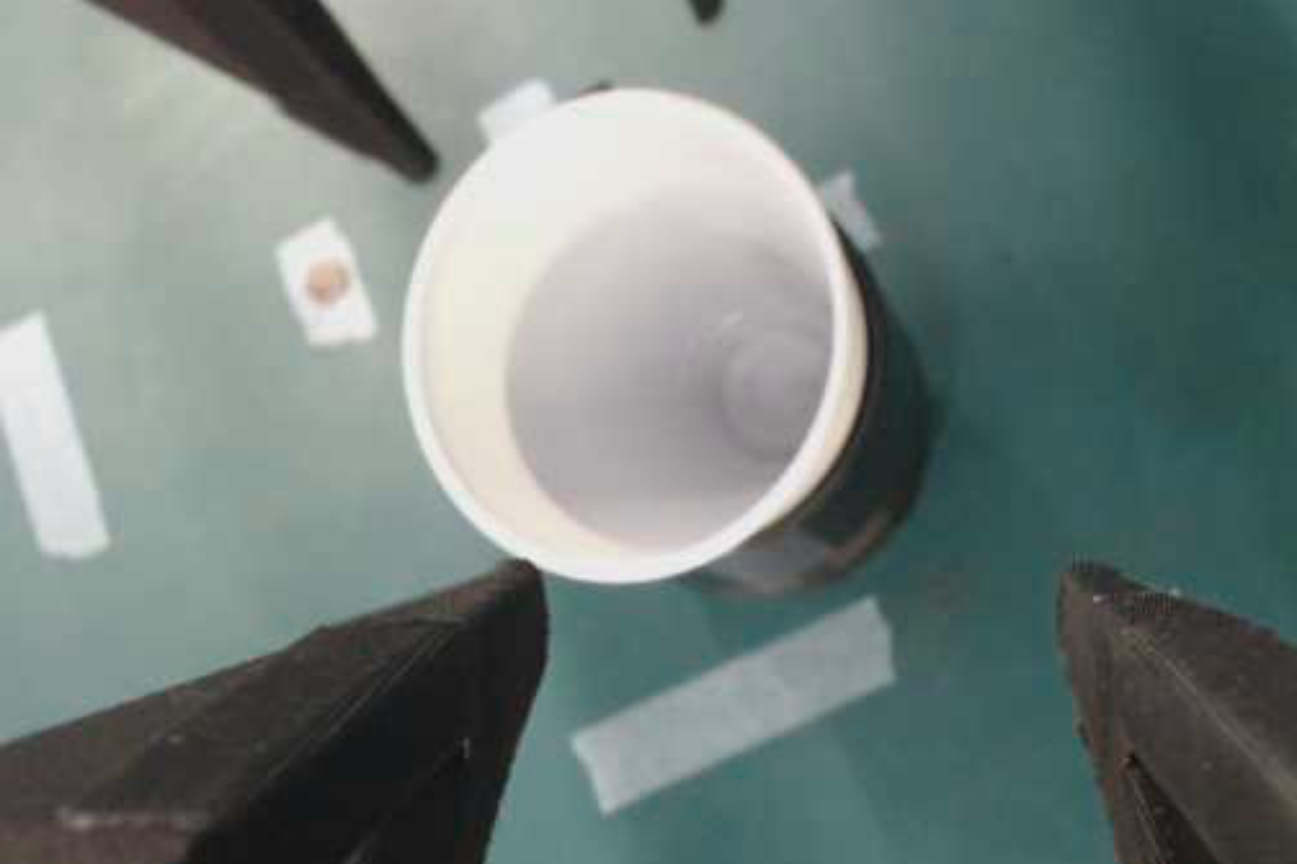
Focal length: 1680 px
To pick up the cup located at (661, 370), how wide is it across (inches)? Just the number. 3.5
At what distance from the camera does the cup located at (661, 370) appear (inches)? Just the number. 13.4
